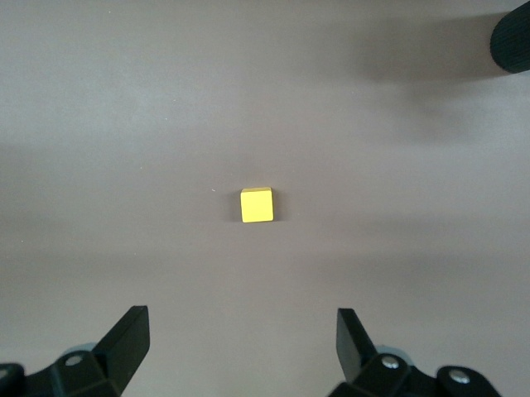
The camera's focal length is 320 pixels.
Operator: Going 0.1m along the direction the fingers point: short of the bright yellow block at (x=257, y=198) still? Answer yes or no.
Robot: yes
